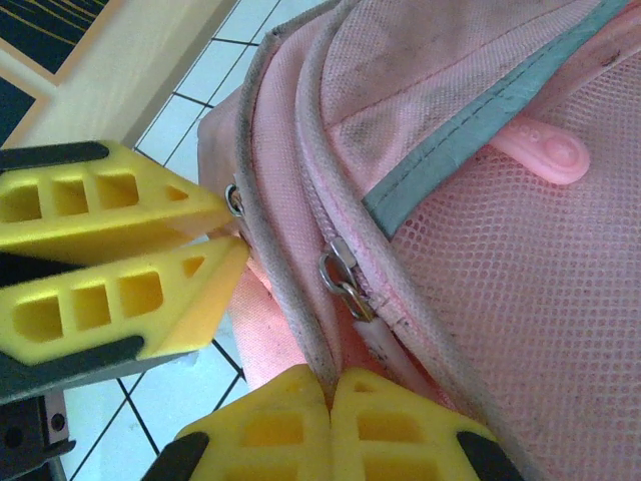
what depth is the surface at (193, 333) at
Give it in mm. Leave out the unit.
108
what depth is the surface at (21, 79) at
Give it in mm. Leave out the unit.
534
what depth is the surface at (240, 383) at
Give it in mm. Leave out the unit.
314
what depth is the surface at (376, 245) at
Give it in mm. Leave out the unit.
80
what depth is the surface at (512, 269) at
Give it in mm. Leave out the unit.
103
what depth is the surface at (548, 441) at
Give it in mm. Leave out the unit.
90
